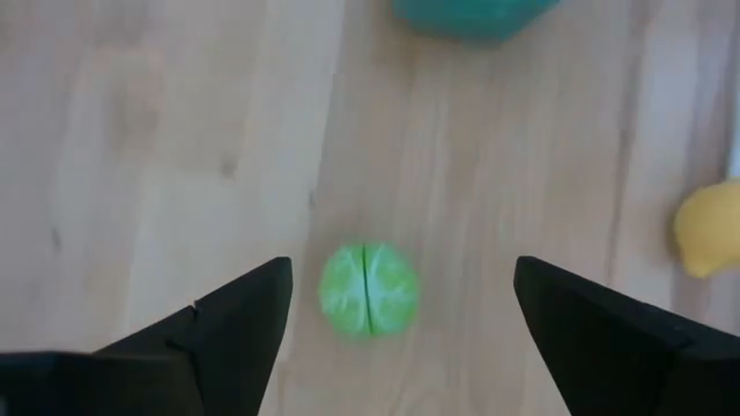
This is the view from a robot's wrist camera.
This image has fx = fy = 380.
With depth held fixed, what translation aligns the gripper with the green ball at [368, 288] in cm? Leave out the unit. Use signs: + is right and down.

-1.3, 4.5

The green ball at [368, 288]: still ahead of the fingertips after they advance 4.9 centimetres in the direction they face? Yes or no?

Yes

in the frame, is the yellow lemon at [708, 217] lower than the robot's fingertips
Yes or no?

No

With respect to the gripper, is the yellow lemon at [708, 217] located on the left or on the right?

right

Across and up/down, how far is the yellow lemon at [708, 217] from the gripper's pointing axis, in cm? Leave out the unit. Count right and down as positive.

19.0, 2.4

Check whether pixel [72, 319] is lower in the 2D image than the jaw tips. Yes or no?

Yes

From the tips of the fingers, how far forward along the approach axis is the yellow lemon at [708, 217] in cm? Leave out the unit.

11.1

